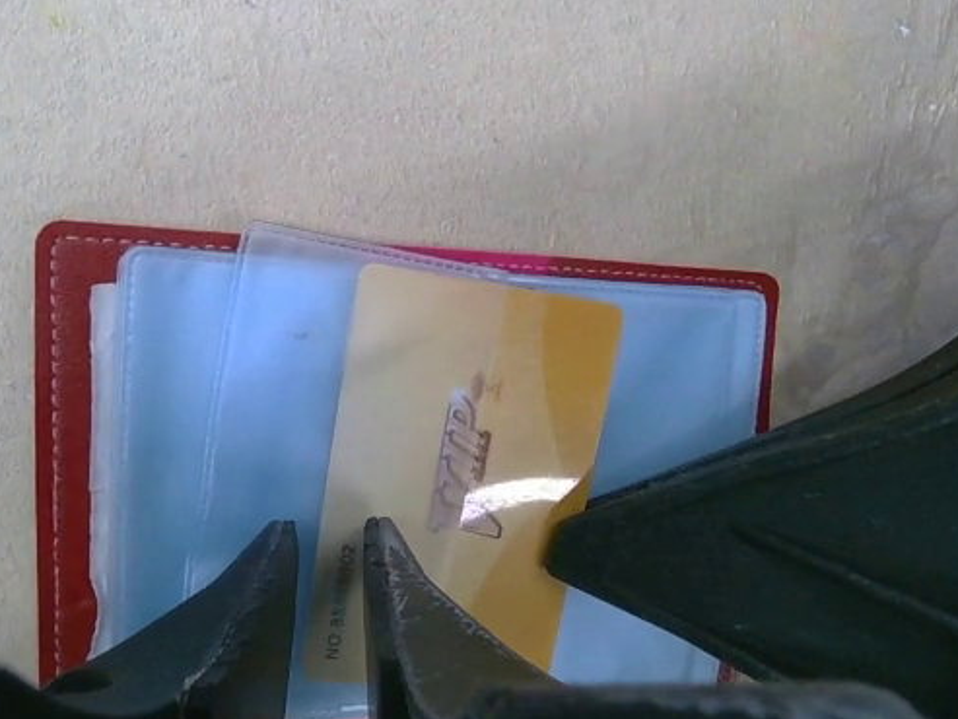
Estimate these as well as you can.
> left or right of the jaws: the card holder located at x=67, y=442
left
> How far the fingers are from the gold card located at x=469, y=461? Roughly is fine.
3 cm
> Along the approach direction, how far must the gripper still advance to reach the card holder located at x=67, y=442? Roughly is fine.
1 cm
